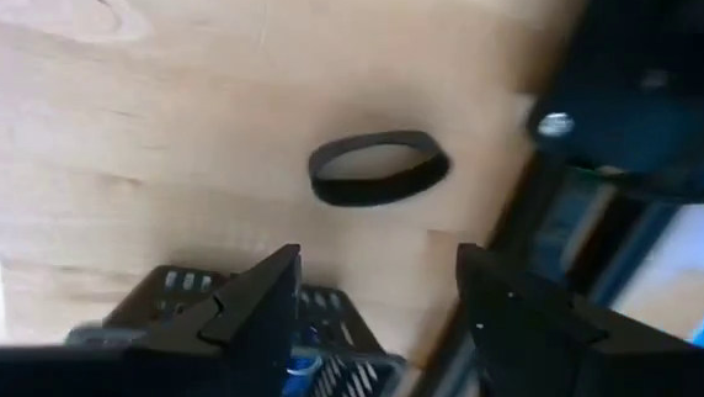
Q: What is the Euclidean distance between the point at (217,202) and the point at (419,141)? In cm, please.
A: 8.7 centimetres
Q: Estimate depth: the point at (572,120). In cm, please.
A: 14.6 centimetres
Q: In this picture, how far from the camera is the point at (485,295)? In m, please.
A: 0.090 metres
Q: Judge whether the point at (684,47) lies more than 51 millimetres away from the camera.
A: yes
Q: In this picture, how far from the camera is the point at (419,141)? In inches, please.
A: 6.4 inches
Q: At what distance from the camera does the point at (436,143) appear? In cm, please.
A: 16.7 centimetres
